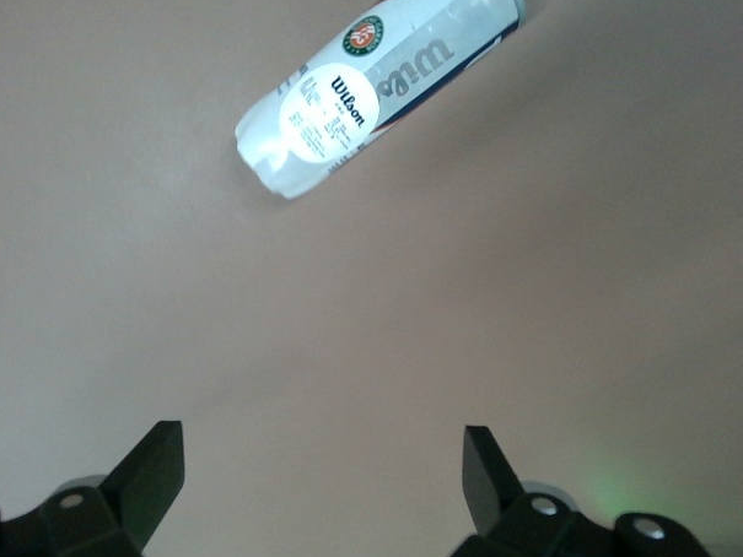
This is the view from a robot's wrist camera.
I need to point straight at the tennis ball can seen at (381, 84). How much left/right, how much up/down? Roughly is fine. Right 0.03 m and up 0.17 m.
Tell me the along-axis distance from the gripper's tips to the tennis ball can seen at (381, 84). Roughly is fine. 0.16 m.
